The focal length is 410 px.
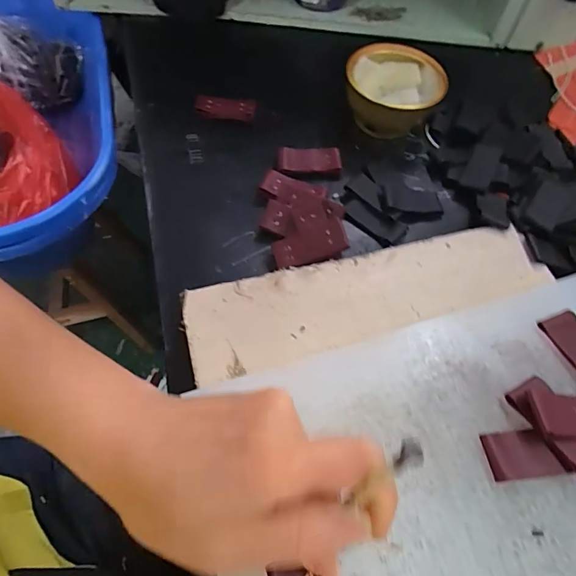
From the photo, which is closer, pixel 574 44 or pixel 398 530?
pixel 398 530

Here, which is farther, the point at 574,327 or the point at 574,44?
the point at 574,44

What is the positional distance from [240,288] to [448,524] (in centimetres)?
20.1

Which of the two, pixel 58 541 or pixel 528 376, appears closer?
pixel 528 376

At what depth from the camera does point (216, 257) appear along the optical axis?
1.186 feet

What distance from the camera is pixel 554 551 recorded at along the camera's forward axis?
0.22 metres

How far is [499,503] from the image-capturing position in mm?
234

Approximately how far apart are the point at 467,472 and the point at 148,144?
0.41m

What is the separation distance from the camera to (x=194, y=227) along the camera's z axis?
14.99 inches

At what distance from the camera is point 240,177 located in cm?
40.7

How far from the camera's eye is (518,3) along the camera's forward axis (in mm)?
507

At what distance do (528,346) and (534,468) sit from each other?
80mm

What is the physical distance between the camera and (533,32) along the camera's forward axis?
1.763 ft

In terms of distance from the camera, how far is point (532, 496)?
0.775 feet

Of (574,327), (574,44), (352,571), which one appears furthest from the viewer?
(574,44)

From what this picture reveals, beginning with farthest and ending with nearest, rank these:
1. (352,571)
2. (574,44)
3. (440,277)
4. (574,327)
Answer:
(574,44) → (440,277) → (574,327) → (352,571)

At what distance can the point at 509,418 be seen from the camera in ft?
0.85

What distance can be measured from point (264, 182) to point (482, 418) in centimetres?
26.9

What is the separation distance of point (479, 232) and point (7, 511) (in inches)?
16.88

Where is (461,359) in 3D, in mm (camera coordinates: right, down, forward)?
(116, 48, 277)

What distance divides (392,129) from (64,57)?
55.4cm

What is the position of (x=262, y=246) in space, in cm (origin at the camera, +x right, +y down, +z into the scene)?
(-2.3, -3.7, 37.2)

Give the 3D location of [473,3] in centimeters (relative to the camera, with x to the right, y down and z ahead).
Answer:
(26.0, -39.8, 58.1)
